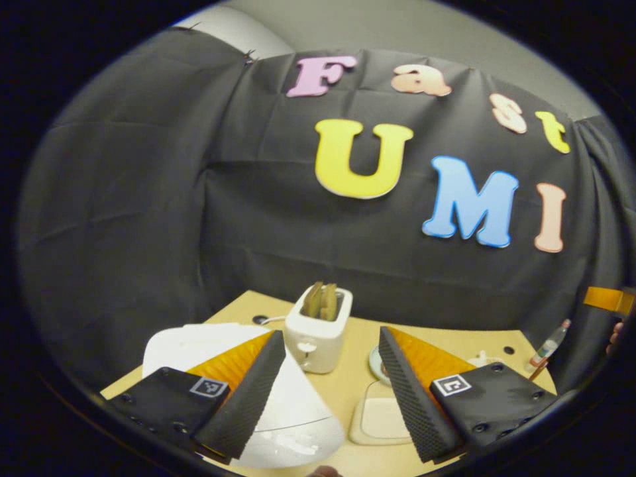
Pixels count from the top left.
Tell me how far into the scene the white toaster at pixel (320,332) sits, measured from the camera.
[A] 701 mm
[B] 268 mm
[C] 1136 mm
[D] 433 mm
Answer:
D
Quick one: depth of the point at (347,334)?
[A] 330 mm
[B] 669 mm
Answer:
B
does the point at (301,112) exceed 1000 mm in distance from the camera
[A] Yes
[B] No
Answer:
B
Can you tell me whether the point at (269,379) or the point at (211,223) is closer to the camera?
[A] the point at (269,379)
[B] the point at (211,223)
Answer:
A
Taking 1000 mm as the threshold, is the point at (329,380) beyond it from the camera?
[A] Yes
[B] No
Answer:
B
Please estimate how far the point at (269,379) lies from the white toaster at pixel (320,332).
[A] 804 mm
[B] 369 mm
Answer:
B
how about the point at (360,240), is it farther than 1000 mm from the camera
[A] Yes
[B] No
Answer:
B
